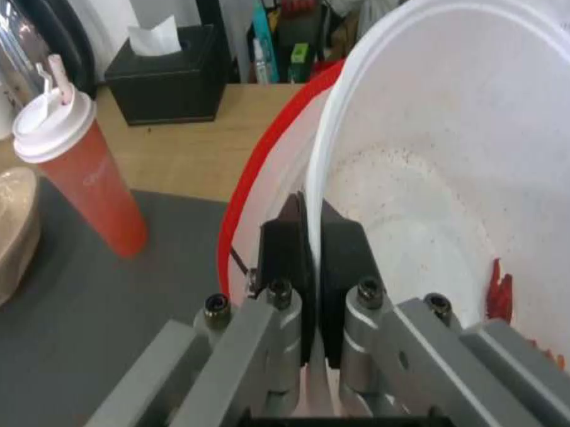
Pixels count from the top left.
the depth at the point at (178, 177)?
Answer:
0.547 metres
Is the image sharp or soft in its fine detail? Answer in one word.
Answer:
Soft
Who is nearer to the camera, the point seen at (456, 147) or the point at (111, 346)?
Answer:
The point seen at (456, 147)
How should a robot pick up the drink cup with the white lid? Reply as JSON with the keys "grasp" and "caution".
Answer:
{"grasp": "close the fingers gently around the sides of the cup body, below the lid", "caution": "keep it upright and don't squeeze hard, as it may contain liquid"}
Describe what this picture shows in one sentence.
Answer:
A gripper is holding the rim of a large white container with a few reddish food scraps inside, above a table with a red drink cup and a black tissue box.
